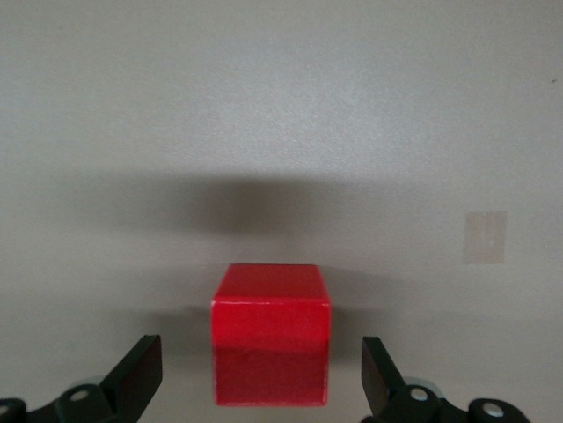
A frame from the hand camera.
Give the distance from the end effector fingertips to the red cube at [270, 339]. I need it in centimetres. A rough figure will do. Say it as you would aloud.
two centimetres
